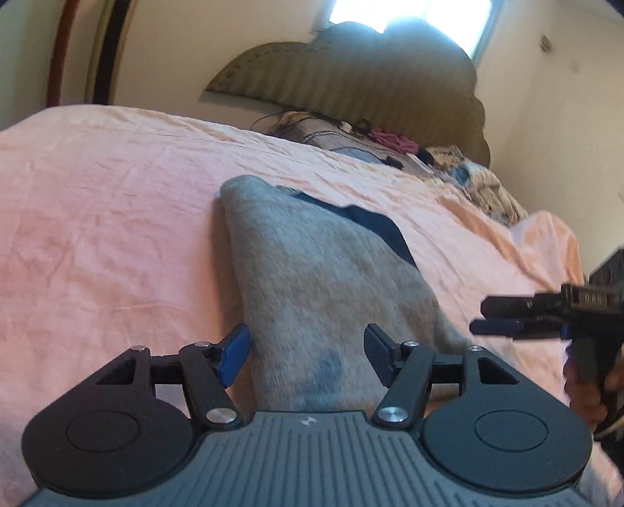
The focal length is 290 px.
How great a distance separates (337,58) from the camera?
1.10m

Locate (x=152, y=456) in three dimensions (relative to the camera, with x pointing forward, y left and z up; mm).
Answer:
(42, 31, -39)

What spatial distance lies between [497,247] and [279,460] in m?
0.68

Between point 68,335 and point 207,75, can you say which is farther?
point 207,75

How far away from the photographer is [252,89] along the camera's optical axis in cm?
109.4

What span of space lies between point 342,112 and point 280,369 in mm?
1410

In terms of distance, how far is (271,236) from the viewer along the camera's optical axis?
0.22 metres

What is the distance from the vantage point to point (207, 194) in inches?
12.43

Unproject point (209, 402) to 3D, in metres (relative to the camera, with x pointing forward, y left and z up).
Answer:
(0.065, 0.025, -0.036)

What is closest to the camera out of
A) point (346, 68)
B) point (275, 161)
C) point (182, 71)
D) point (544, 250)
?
point (275, 161)

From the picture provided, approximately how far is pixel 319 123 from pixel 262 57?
0.40 metres

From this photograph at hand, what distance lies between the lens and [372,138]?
4.423 ft

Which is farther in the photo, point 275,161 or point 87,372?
point 275,161

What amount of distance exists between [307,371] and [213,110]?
1284 mm

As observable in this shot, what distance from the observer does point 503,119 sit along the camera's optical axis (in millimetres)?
1666

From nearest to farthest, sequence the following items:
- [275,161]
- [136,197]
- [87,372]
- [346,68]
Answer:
[87,372] < [136,197] < [275,161] < [346,68]

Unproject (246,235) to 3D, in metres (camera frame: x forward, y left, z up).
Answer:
(0.220, 0.047, 0.019)

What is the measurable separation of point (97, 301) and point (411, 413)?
0.631 ft

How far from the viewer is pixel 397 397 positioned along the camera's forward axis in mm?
67

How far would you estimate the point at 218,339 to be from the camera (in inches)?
6.98

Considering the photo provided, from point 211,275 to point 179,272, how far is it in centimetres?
2.6

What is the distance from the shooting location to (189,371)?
0.261ft

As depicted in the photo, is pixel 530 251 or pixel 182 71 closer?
pixel 530 251
